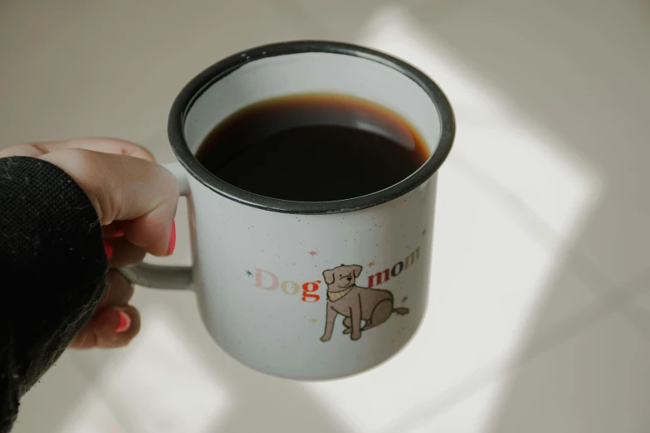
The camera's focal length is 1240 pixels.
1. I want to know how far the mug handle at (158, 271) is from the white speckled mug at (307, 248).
7.7cm.
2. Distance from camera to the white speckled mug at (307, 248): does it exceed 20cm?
Yes.
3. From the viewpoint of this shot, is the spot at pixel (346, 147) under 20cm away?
No.
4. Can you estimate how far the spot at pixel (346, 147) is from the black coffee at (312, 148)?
1.2cm.
